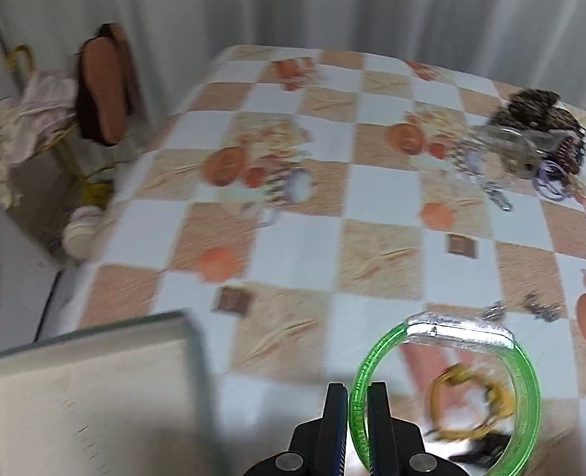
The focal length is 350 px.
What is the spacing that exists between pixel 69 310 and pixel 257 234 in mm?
166

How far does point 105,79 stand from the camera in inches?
22.90

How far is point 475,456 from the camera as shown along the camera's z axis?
16.2 centimetres

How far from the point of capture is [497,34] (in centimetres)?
50.1

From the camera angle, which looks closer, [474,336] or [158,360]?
[474,336]

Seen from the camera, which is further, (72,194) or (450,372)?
(72,194)

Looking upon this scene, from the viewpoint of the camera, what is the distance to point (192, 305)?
235mm

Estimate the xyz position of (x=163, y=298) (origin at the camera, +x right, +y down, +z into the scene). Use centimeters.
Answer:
(-9.4, 3.9, 24.0)

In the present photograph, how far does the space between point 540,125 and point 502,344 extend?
32.8 cm

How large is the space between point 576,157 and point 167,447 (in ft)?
1.667

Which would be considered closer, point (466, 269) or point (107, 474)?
point (107, 474)

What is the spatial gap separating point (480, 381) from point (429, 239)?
0.116 metres

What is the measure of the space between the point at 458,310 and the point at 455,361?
0.126 ft

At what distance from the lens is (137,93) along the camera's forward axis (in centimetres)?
74.1

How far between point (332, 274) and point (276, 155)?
0.444 ft

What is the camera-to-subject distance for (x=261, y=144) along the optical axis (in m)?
0.331

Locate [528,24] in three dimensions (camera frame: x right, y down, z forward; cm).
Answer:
(40.0, -43.3, 46.3)

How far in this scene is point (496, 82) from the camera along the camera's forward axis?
1.421 ft

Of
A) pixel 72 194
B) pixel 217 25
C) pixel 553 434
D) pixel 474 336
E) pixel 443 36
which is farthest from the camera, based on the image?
pixel 72 194

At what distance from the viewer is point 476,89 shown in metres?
0.412

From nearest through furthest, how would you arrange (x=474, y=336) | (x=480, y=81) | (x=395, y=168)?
1. (x=474, y=336)
2. (x=395, y=168)
3. (x=480, y=81)

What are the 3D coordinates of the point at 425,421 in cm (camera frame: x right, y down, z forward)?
(7.8, 11.0, 18.0)

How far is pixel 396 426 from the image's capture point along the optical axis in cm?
8.4
